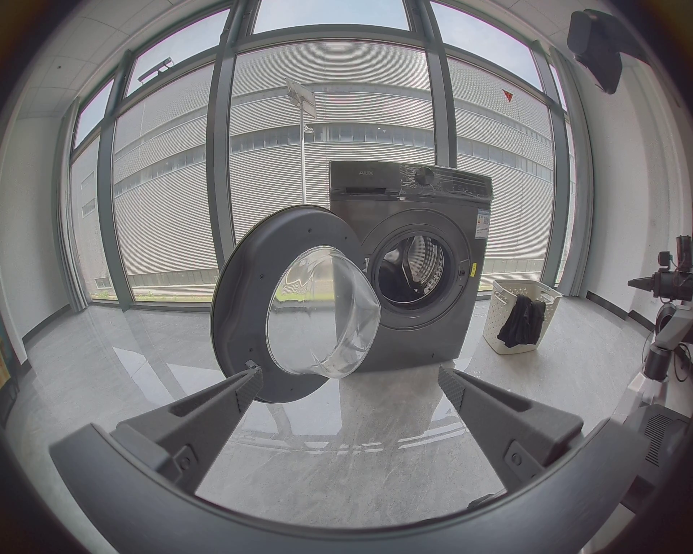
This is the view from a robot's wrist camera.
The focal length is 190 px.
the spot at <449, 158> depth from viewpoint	949 millimetres.
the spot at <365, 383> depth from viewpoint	734 millimetres.
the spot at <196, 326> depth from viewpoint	1108 millimetres.
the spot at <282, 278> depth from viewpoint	315 millimetres.
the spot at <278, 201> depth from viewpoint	1137 millimetres.
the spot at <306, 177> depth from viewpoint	1096 millimetres.
